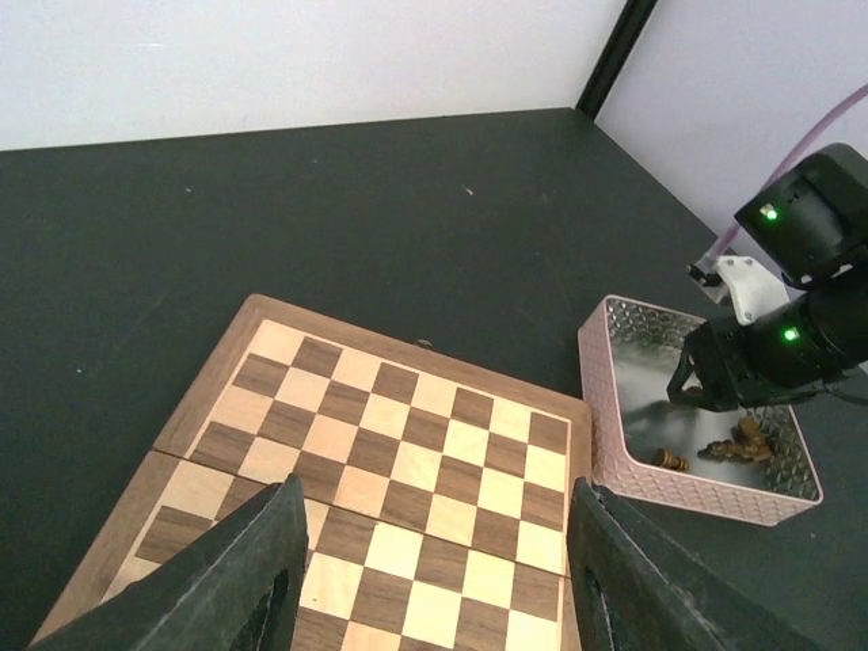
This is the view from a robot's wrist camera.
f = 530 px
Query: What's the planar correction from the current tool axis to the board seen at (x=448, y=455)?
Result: right: 0.4 centimeters, down: 16.8 centimeters
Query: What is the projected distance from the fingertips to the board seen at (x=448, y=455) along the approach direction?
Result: 22.5 centimeters
